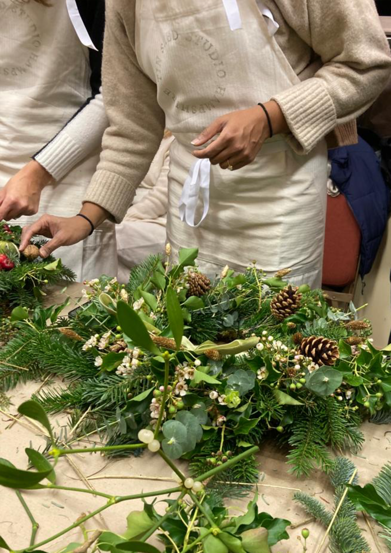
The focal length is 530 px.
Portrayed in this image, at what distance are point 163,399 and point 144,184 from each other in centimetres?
201

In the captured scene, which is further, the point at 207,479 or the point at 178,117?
the point at 178,117

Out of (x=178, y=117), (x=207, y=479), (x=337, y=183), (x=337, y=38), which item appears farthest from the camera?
(x=337, y=183)

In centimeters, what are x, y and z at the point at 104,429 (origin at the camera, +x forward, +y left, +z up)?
(59, 10, -17)

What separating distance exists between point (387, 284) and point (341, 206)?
358 millimetres

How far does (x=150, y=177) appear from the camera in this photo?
2.36 metres

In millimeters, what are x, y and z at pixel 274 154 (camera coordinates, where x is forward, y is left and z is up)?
(878, -132, 204)

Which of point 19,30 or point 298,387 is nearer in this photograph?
point 298,387

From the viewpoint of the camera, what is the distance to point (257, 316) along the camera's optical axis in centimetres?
72

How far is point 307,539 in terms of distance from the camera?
464 mm

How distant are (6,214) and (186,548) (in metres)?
0.75

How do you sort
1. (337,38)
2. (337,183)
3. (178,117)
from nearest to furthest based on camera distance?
(337,38)
(178,117)
(337,183)

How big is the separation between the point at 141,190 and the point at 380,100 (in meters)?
1.04

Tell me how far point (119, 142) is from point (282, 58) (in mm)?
362

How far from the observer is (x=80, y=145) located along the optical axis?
107 centimetres

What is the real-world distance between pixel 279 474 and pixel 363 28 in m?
0.61

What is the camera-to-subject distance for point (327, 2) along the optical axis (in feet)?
2.41

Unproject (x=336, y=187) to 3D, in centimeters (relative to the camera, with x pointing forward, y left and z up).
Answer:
(193, -52, 33)

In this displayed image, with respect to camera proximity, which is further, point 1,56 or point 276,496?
point 1,56

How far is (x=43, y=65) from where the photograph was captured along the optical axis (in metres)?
1.05

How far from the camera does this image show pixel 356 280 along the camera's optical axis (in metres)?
2.03

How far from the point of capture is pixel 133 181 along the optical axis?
105 cm

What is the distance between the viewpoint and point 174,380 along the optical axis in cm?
55
